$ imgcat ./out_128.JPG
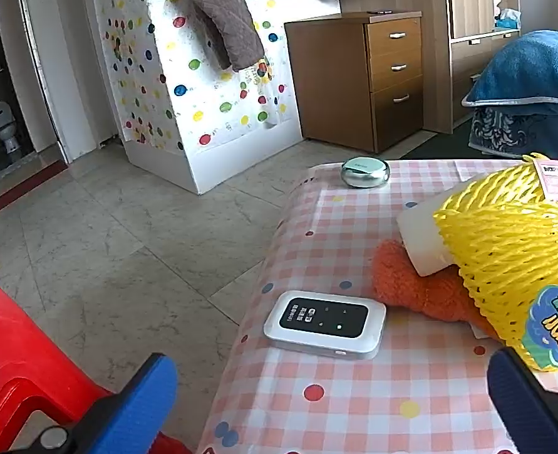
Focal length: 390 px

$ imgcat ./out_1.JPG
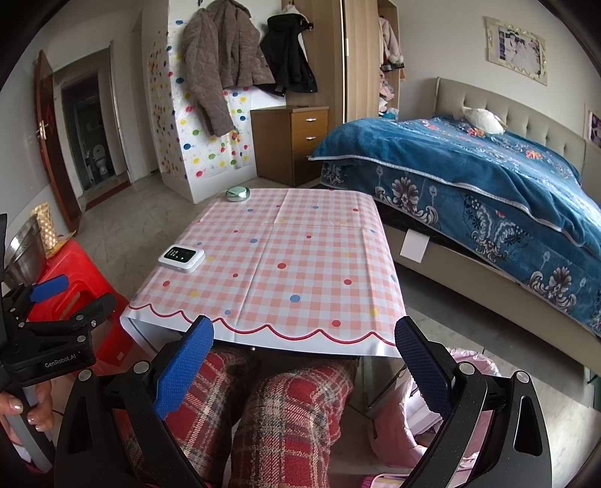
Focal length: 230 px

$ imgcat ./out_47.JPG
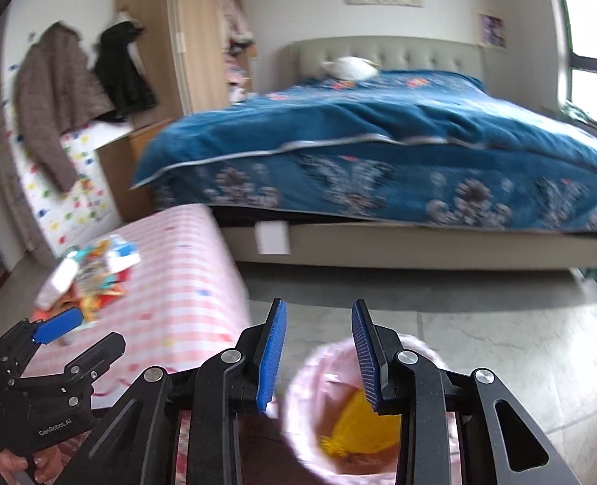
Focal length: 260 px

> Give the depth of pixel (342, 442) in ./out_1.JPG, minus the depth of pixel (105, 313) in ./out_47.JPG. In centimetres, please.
15.4
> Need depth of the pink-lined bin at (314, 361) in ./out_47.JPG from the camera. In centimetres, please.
39.0
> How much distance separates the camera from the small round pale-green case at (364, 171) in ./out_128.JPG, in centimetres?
50.7
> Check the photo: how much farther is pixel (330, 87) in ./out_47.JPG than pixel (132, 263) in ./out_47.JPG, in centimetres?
130.2
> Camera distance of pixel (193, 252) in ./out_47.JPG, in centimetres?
44.1
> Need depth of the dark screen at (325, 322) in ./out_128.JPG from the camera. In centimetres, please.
30.3
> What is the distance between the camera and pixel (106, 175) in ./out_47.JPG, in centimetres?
141.1
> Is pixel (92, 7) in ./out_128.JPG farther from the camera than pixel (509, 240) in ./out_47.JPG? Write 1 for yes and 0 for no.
1
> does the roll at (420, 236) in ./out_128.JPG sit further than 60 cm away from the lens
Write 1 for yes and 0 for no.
0
